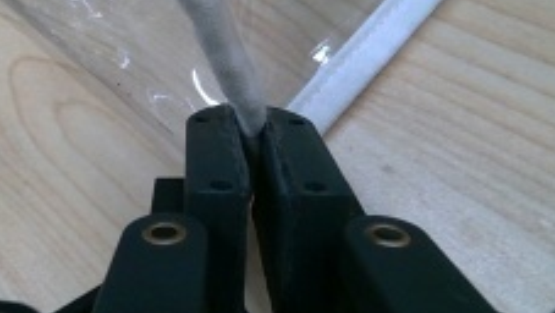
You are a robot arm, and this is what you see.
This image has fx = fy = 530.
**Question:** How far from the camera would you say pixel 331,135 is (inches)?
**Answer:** ~4.9 inches

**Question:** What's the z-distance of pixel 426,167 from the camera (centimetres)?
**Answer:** ~12.3 centimetres

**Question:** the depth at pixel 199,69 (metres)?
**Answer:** ~0.135 metres

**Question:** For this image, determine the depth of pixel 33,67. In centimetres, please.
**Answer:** ~13.6 centimetres

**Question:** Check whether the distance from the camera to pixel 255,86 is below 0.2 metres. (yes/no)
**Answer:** yes

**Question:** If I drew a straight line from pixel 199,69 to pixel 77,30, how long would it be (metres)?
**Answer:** ~0.039 metres

